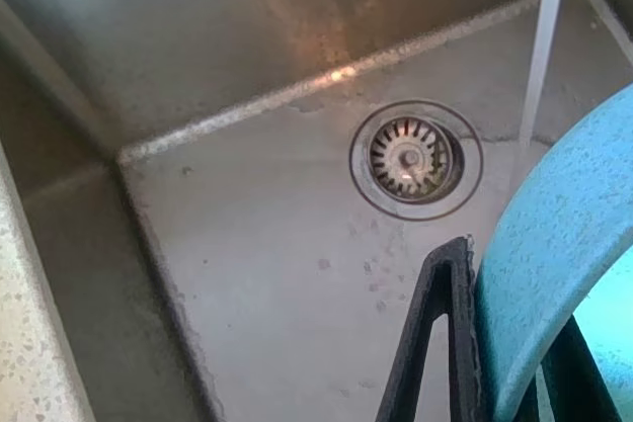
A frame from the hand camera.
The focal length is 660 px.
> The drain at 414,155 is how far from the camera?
60.7 cm
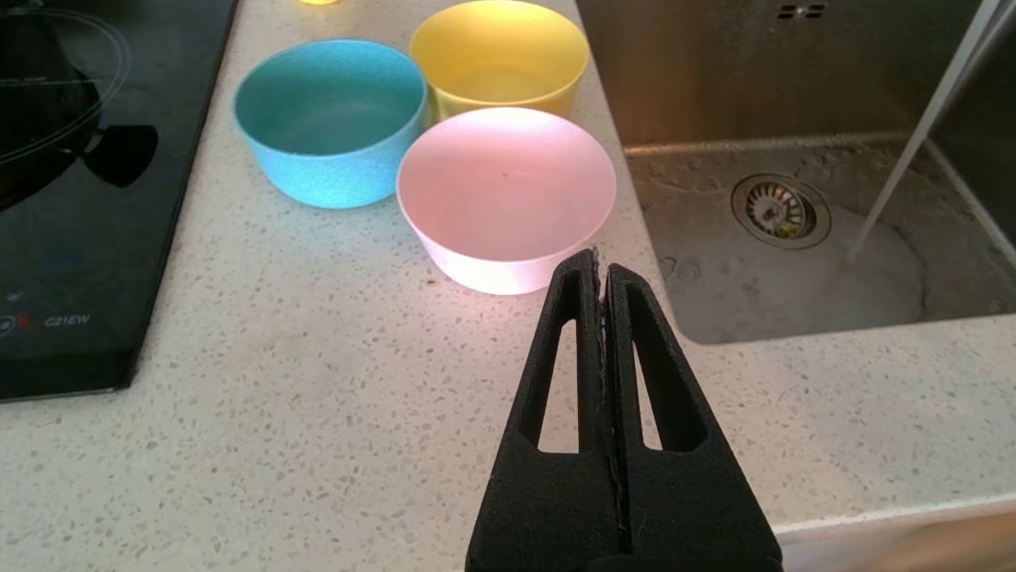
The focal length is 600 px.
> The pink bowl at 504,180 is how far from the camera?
37.8 cm
